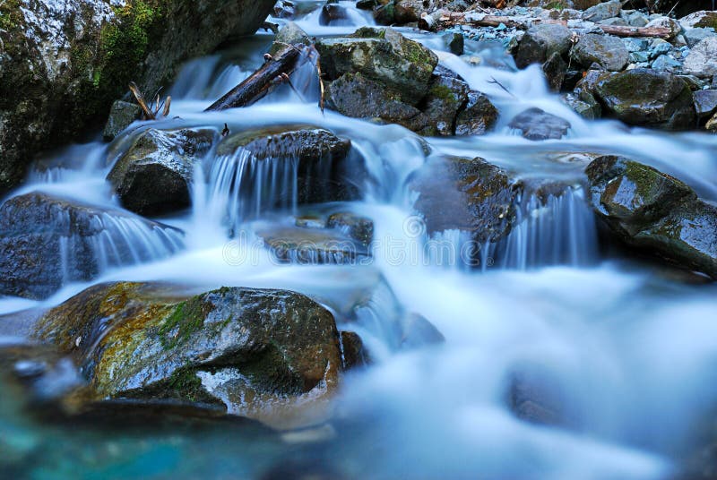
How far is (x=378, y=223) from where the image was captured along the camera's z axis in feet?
17.0

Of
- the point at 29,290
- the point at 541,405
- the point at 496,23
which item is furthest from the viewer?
the point at 496,23

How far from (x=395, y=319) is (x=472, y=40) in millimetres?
8490

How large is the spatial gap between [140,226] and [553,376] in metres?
3.49

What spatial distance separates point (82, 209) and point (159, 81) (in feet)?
9.80

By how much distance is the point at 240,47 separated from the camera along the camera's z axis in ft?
28.1

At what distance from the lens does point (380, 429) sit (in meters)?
3.05

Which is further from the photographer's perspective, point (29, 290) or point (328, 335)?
point (29, 290)

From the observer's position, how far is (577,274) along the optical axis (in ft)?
15.9

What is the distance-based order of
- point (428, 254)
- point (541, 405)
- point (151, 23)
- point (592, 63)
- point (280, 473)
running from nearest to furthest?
point (280, 473) → point (541, 405) → point (428, 254) → point (151, 23) → point (592, 63)

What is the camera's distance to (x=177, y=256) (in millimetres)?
4676

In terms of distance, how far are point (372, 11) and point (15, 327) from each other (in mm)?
12088

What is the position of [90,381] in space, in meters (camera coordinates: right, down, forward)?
(-1.54, 0.81, 3.06)

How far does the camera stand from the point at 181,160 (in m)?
5.10

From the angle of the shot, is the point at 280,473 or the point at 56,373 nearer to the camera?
the point at 280,473

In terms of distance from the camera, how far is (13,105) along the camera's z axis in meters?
4.78

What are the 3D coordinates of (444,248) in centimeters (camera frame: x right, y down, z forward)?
(79, 8, 487)

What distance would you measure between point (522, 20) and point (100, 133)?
9.55 meters

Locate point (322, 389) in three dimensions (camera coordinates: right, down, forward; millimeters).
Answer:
(-209, 859, 3059)

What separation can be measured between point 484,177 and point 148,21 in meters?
4.05

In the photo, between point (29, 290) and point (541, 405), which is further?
point (29, 290)

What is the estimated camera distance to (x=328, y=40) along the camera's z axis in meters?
7.35

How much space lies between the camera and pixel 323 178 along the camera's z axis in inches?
215
